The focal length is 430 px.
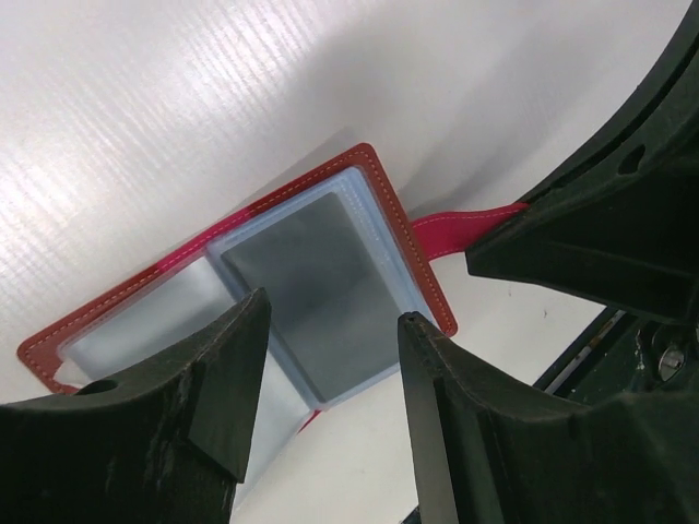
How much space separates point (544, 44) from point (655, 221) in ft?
0.480

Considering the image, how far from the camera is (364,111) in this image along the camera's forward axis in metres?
0.194

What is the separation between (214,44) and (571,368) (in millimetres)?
287

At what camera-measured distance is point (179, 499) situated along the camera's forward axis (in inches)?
2.97

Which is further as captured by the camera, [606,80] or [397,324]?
[606,80]

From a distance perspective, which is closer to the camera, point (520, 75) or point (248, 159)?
point (248, 159)

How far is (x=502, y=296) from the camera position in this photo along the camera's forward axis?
250 mm

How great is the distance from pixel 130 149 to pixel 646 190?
173 mm

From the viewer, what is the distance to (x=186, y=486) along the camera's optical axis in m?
0.078

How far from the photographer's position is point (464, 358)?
3.86 inches

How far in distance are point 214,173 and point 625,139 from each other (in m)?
0.147

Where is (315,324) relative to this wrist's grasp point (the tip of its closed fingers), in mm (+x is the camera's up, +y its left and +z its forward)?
(-6, 10, 35)

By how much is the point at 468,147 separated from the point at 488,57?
0.153 feet

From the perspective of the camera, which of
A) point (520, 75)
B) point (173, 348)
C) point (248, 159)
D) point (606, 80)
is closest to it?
point (173, 348)

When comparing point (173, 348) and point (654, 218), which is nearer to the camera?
point (173, 348)

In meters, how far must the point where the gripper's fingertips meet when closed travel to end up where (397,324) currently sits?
0.037

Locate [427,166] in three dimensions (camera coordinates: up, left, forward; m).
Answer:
(0.050, -0.038, 0.213)

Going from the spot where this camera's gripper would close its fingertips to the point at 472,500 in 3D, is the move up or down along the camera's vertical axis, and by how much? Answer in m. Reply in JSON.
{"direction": "down", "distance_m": 0.019}

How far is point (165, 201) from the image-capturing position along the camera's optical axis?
16.7 cm

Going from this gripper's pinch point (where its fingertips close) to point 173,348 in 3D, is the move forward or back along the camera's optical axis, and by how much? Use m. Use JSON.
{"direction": "back", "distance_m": 0.043}

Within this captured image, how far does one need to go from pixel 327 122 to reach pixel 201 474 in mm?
148

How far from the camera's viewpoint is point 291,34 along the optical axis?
17.5 cm

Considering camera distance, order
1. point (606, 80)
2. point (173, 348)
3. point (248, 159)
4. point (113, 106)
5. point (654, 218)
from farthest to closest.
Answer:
point (606, 80)
point (248, 159)
point (113, 106)
point (654, 218)
point (173, 348)

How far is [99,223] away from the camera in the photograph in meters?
0.159

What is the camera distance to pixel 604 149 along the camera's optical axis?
137 mm

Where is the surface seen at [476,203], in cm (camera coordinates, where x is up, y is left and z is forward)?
(3.4, -6.7, 23.0)

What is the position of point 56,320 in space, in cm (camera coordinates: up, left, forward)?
(-2.0, 11.1, 15.9)
